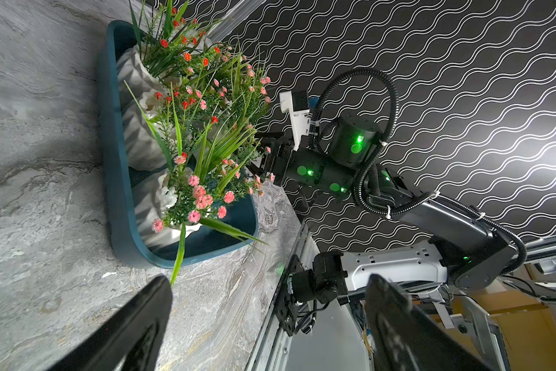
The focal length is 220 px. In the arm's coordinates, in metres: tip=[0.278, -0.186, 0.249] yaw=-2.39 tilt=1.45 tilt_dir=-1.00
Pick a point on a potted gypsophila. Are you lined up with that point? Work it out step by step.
Potted gypsophila: pixel (195, 111)
Going straight down, the gripper lands at: (34, 365)
Error right in the picture: about -0.034 m, ignoring height (the point only appears right of the landing spot because of the viewpoint)
Error up in the picture: about 0.196 m
Picture right, in the arm's axes = (cos(yaw), sin(yaw)) = (cos(-2.39), sin(-2.39)) = (-0.731, -0.683)
Picture up, in the arm's axes = (-sin(yaw), cos(yaw)) = (0.683, -0.731)
Move = error right * picture right + error up * picture up = -0.034 * (-0.731, -0.683) + 0.196 * (0.683, -0.731) = (0.159, -0.120) m
New position = tip + move = (0.278, -0.186) + (0.159, -0.120) = (0.437, -0.306) m
Length of the move = sqrt(0.159^2 + (-0.120)^2) = 0.199 m
Lined up (within 0.02 m)? 0.199 >= 0.02, so no
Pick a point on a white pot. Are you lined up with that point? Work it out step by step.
White pot: pixel (151, 195)
Going straight down, the gripper lands at: (34, 365)
Error right in the picture: about -0.006 m, ignoring height (the point only appears right of the landing spot because of the viewpoint)
Error up in the picture: about 0.136 m
Picture right, in the arm's axes = (cos(yaw), sin(yaw)) = (cos(-2.39), sin(-2.39)) = (-0.731, -0.683)
Picture up, in the arm's axes = (-sin(yaw), cos(yaw)) = (0.683, -0.731)
Move = error right * picture right + error up * picture up = -0.006 * (-0.731, -0.683) + 0.136 * (0.683, -0.731) = (0.097, -0.095) m
New position = tip + move = (0.278, -0.186) + (0.097, -0.095) = (0.375, -0.281) m
Length of the move = sqrt(0.097^2 + (-0.095)^2) = 0.136 m
Lined up (within 0.02 m)? 0.136 >= 0.02, so no
